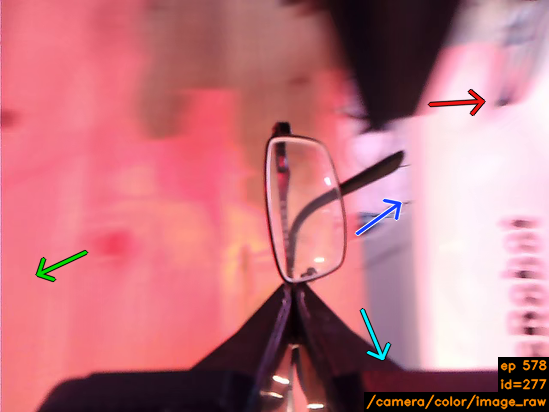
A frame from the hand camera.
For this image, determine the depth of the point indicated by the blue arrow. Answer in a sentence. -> The camera sees the point indicated by the blue arrow at a depth of 306 millimetres.
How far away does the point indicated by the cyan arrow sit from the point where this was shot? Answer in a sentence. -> In camera coordinates, the point indicated by the cyan arrow has a depth of 83 millimetres.
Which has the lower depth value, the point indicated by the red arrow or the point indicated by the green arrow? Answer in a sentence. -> The nearer to the camera, of the point indicated by the red arrow and the point indicated by the green arrow, is the point indicated by the green arrow.
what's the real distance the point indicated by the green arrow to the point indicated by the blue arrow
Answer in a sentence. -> A straight line from the point indicated by the green arrow to the point indicated by the blue arrow would be 248 millimetres long.
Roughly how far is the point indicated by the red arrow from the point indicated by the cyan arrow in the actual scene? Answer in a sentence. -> The real-world distance between the point indicated by the red arrow and the point indicated by the cyan arrow is approximately 353 millimetres.
